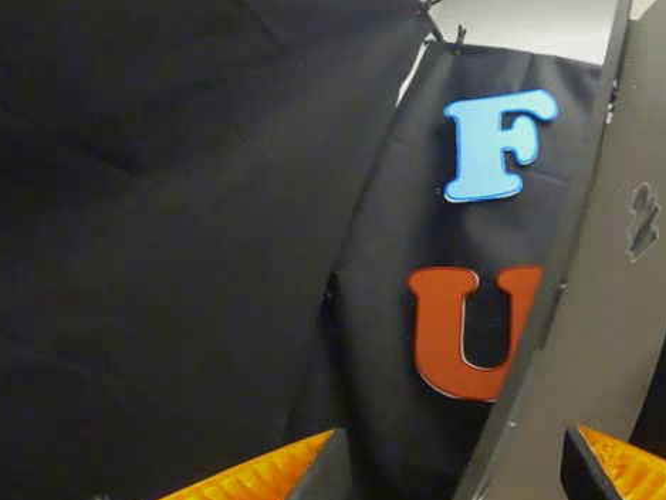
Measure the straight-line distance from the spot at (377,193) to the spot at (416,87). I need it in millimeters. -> 403 millimeters
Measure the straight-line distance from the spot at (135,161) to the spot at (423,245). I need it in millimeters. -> 651 millimeters
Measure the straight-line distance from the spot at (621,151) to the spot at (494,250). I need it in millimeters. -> 681 millimeters
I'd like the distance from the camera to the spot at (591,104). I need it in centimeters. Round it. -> 98 centimeters
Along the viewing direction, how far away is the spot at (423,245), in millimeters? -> 1021 millimeters
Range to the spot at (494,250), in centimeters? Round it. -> 96 centimeters
